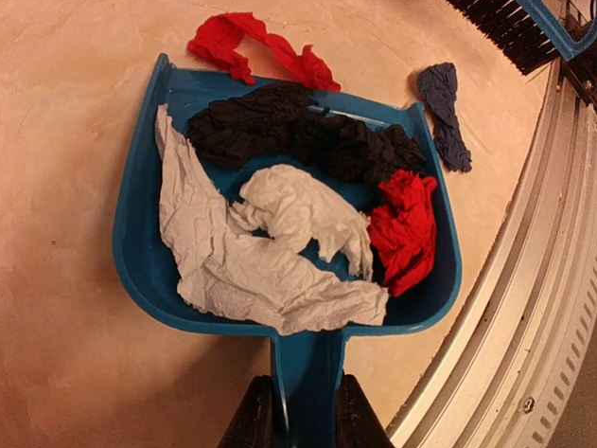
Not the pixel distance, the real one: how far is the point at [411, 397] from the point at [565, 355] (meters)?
They're about 0.129 m apart.
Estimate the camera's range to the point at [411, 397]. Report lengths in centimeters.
13.0 cm or so.
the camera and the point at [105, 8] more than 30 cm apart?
No
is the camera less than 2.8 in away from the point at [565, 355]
No
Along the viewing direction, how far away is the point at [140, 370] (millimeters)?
I'd estimate 106 mm.
